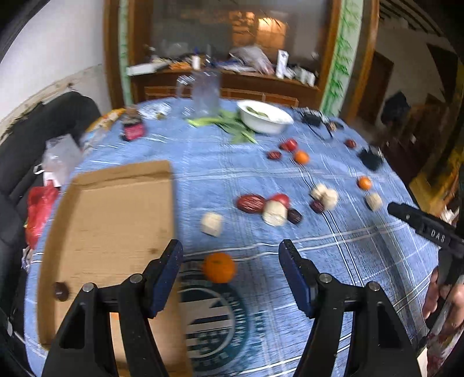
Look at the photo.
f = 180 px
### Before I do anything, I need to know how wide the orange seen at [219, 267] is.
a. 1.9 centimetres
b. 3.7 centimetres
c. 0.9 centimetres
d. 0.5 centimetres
b

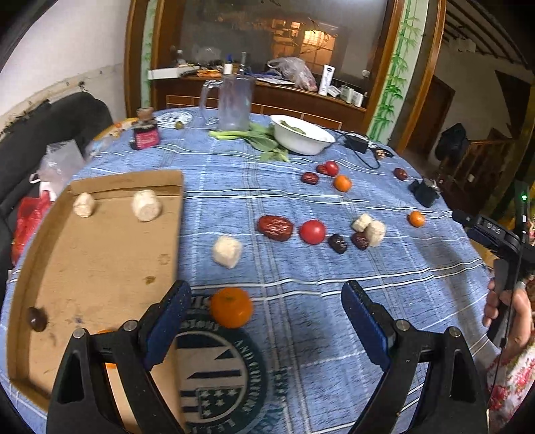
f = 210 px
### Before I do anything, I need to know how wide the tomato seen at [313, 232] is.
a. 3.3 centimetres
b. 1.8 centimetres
a

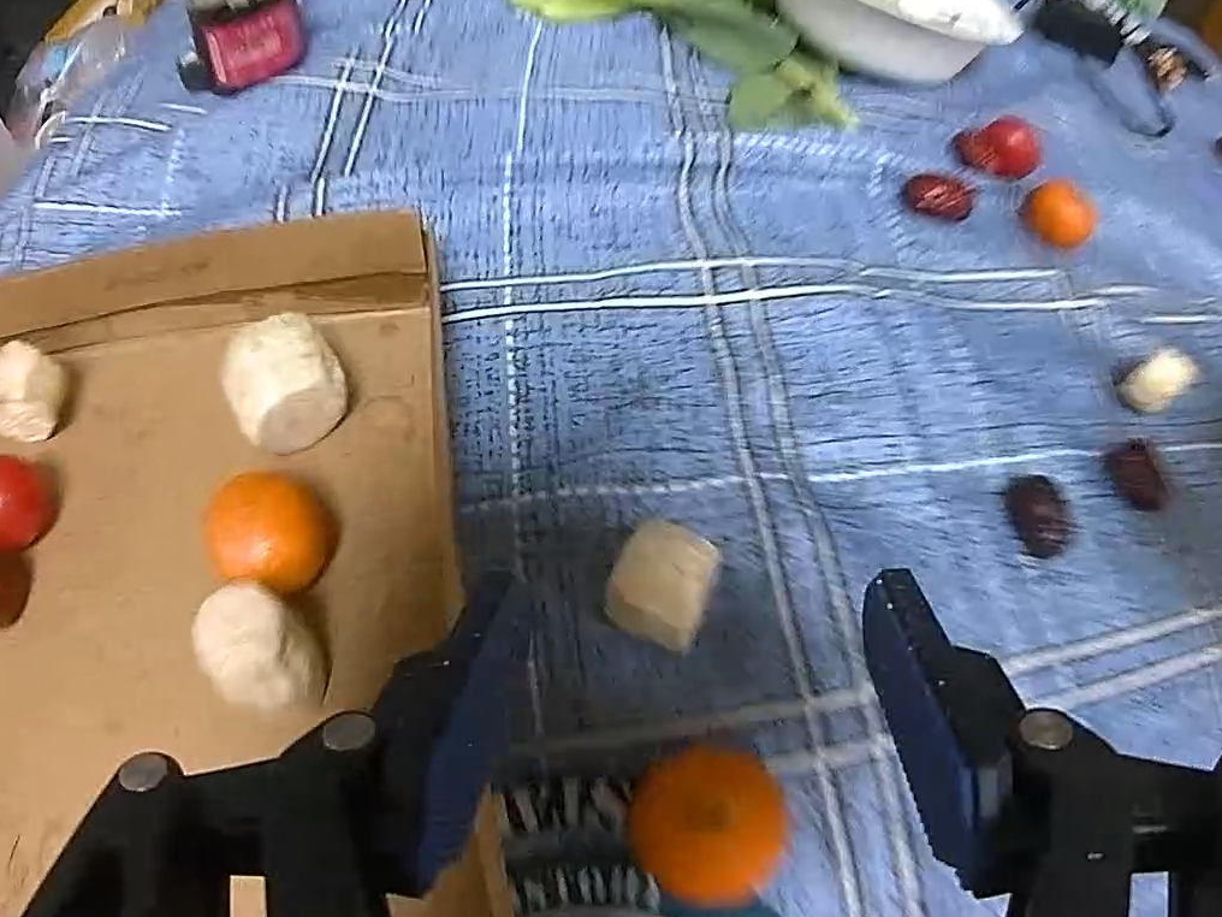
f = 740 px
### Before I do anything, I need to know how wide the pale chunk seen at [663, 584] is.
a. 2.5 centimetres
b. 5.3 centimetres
a

